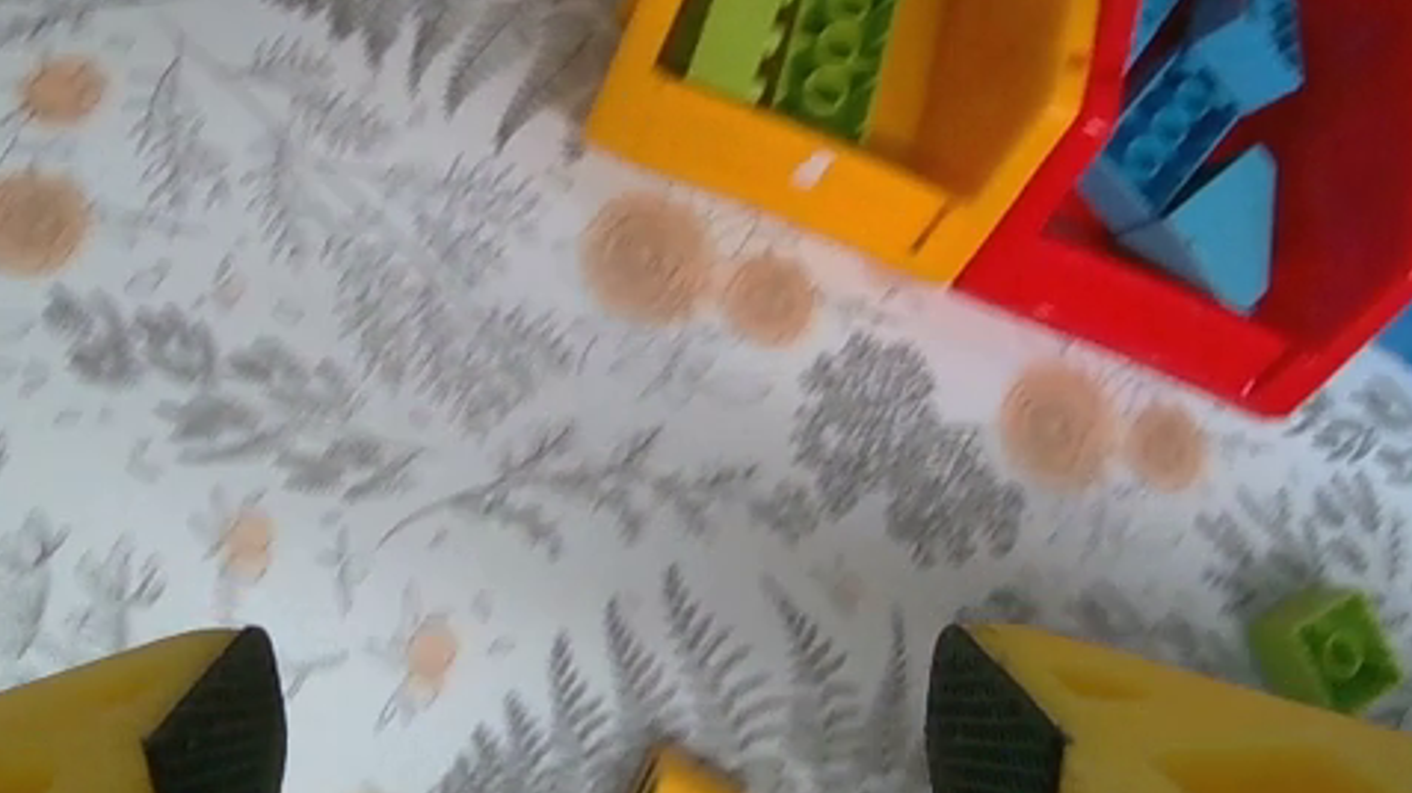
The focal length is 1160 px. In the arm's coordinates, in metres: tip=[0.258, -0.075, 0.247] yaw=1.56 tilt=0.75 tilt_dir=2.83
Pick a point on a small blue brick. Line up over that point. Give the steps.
Small blue brick: at (1215, 241)
Where the gripper would land: (368, 602)
Offset right in the picture: about 0.259 m
Offset up in the picture: about 0.107 m
Picture right, in the arm's axes = (cos(yaw), sin(yaw)) = (cos(1.56), sin(1.56)) = (0.011, 1.000)
Picture up, in the arm's axes = (-sin(yaw), cos(yaw)) = (-1.000, 0.011)
Move = offset right * picture right + offset up * picture up = 0.259 * (0.011, 1.000) + 0.107 * (-1.000, 0.011) = (-0.104, 0.260) m
Target = tip + move = (0.258, -0.075) + (-0.104, 0.260) = (0.154, 0.185) m
Length of the move = sqrt((-0.104)^2 + 0.260^2) = 0.280 m
Lined up already (within 0.02 m)? 0.280 >= 0.02, so no
